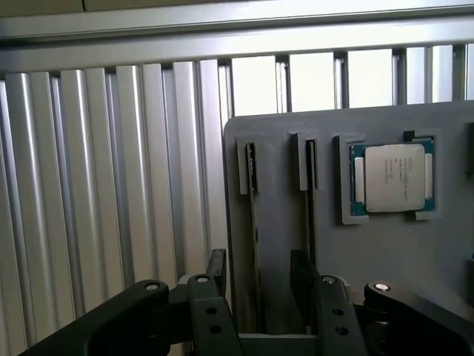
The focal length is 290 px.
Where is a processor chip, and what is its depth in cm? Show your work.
Position in the image: (394, 172)
Endpoints: (393, 145), (395, 211)
Size in pixels = √((395 − 393)² + (211 − 145)²) = 66 px
Physical size ≈ 4.2 cm
Depth = focal length × physical size ÷ size in pixels = 290 × 4.2 ÷ 66 = 18.5 cm
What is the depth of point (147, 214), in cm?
21.0
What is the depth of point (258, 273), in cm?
19.9
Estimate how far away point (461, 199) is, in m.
0.20
